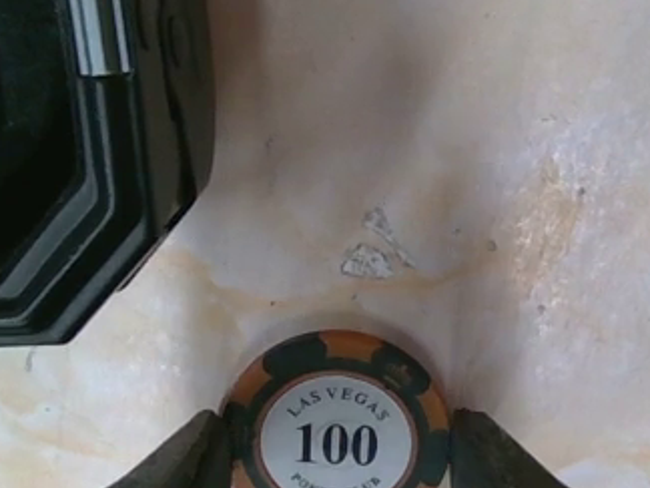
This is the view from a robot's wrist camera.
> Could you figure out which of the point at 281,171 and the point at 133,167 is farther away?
Of the point at 281,171 and the point at 133,167, the one sitting further away is the point at 281,171.
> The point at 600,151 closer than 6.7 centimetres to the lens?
no
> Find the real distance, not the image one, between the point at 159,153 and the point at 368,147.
The direct distance between the point at 159,153 and the point at 368,147 works out to 5.1 centimetres.
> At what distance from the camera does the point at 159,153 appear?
The estimated depth of the point at 159,153 from the camera is 9.2 centimetres.
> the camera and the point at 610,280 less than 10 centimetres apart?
no
